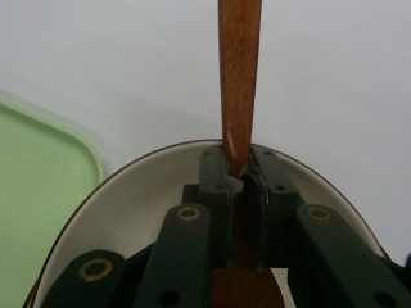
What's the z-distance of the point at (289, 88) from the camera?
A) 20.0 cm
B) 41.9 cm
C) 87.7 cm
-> A)
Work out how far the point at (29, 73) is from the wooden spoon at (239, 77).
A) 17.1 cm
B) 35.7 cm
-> A)
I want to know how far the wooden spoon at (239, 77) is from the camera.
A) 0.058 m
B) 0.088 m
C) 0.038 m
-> B)
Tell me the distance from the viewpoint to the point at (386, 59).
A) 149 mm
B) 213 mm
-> B)
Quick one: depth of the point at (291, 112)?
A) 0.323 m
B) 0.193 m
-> B)
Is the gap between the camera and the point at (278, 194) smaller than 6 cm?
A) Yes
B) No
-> B)
